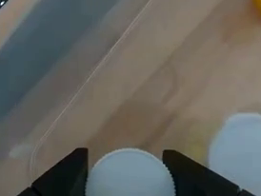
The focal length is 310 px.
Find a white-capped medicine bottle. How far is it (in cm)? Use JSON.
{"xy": [129, 195], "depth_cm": 8.8}
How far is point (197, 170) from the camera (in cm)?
8.5
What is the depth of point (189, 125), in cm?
14.4
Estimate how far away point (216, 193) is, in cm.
7.3
